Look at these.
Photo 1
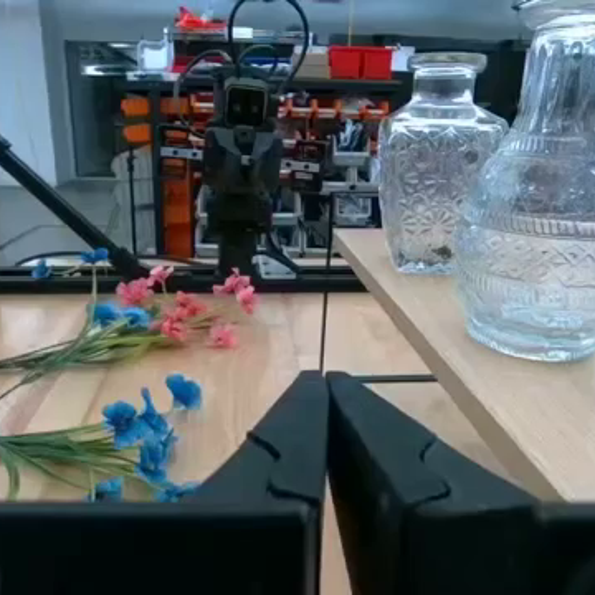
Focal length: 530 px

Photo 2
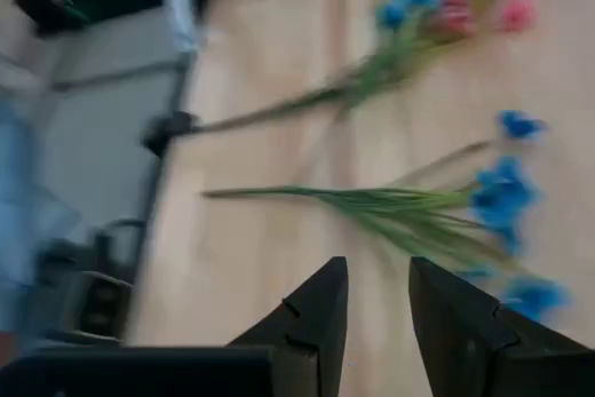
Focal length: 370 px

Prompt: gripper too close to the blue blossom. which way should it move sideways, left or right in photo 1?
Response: Right

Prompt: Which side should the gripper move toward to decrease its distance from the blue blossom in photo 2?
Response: Right

